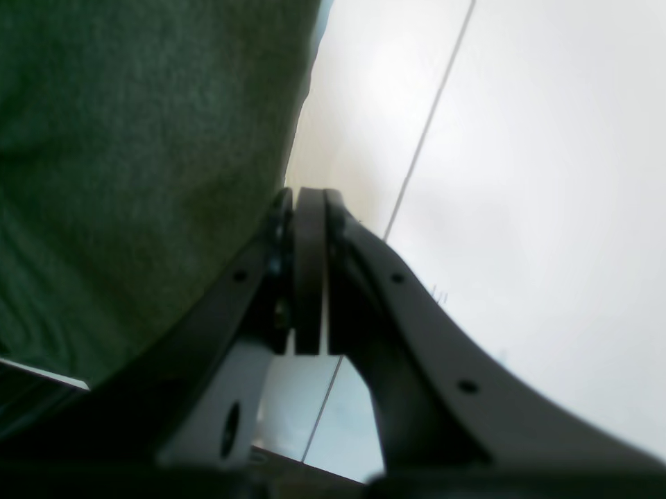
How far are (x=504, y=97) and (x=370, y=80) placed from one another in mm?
57

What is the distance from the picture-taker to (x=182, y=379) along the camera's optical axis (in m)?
0.06

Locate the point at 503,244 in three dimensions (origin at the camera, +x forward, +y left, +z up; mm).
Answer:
(182, -79, 2)

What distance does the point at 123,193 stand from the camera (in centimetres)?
16.8

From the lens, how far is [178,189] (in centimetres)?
16.7

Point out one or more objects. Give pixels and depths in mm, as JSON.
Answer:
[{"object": "t-shirt", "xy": [80, 138], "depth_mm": 163}]

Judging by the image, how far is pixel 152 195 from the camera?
16.8 cm

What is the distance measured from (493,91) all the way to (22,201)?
220 mm

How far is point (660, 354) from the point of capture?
193 mm

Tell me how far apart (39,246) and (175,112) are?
0.10 meters

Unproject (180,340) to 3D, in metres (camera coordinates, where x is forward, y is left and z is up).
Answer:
(0.065, 0.027, -0.016)

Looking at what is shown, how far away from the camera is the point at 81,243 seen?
175mm

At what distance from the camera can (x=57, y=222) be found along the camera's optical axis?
0.17m

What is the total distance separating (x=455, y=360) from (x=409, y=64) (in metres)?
0.14

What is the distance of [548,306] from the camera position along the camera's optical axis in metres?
0.19
